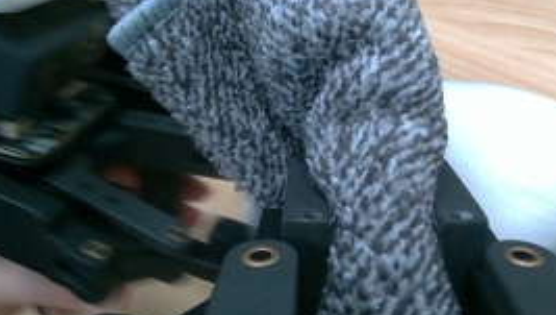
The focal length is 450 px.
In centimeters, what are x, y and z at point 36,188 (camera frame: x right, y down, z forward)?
(-7.3, 1.0, 14.6)

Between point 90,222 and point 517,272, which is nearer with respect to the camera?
point 517,272

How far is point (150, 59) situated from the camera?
0.297ft

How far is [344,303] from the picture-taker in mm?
70

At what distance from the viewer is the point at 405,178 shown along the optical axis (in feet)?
0.243

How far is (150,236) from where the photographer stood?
0.447ft

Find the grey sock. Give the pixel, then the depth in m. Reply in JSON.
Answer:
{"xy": [305, 65], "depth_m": 0.084}

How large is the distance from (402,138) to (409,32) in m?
0.019

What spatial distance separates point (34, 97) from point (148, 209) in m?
0.048

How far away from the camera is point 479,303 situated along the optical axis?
0.224 ft

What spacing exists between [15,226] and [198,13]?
8.4 cm

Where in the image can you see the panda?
(513, 167)

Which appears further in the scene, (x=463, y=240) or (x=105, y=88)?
(x=105, y=88)

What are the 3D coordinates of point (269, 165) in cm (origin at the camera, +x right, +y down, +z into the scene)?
(-0.1, 0.2, 9.7)

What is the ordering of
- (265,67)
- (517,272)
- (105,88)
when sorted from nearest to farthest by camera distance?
(517,272) < (265,67) < (105,88)

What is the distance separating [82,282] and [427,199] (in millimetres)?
102

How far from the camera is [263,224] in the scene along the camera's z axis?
88 millimetres

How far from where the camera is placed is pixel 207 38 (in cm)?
9.1

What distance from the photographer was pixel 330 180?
0.259 feet
